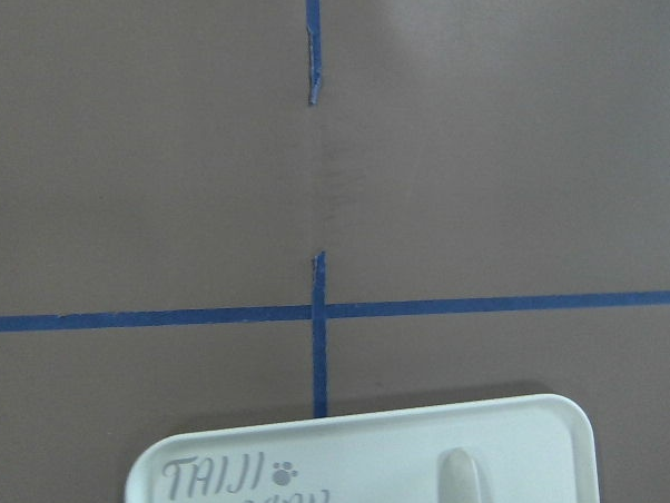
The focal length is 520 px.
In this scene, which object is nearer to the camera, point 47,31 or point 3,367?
point 3,367

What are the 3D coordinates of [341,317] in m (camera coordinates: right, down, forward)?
(0.004, 0.045, 0.353)

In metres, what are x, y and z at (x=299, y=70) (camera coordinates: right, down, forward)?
(-0.025, -0.128, 0.365)

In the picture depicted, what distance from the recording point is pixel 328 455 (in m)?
0.341

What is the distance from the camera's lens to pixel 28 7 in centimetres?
34.7

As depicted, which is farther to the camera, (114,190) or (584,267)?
(584,267)

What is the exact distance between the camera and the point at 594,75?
394 mm

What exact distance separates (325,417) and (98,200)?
0.680 ft

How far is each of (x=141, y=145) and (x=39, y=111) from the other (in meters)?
0.069

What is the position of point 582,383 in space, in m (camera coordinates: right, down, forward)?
(0.178, 0.095, 0.371)

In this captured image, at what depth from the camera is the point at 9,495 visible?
318mm

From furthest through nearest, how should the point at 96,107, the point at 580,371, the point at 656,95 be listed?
1. the point at 656,95
2. the point at 580,371
3. the point at 96,107

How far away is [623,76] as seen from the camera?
1.301 ft

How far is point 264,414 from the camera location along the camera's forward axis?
34.1 centimetres

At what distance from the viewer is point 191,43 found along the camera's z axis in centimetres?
35.8

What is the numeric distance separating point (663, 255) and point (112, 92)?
1.358 ft

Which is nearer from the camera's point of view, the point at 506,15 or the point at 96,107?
the point at 96,107

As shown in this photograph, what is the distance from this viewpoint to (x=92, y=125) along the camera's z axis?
344 millimetres

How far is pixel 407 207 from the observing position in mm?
366

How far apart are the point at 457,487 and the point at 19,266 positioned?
322 mm

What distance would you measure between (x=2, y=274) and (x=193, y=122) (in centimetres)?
15.5

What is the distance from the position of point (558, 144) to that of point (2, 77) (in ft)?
1.276

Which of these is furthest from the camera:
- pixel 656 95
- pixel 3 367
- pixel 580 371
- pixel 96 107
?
pixel 656 95
